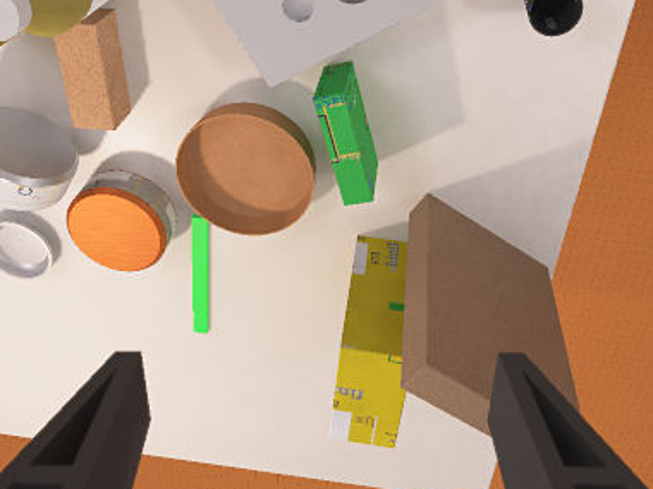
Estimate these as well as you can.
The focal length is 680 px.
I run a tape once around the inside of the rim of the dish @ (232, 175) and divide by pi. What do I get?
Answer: 106 mm
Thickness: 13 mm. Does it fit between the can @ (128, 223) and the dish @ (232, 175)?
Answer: Yes
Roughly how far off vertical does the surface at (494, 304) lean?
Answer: 0°
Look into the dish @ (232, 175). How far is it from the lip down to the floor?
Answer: 22 mm
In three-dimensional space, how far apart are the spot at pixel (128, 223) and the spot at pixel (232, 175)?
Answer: 93 mm
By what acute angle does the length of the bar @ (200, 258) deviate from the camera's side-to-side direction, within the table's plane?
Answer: 85°
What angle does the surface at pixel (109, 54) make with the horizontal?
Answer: 89°
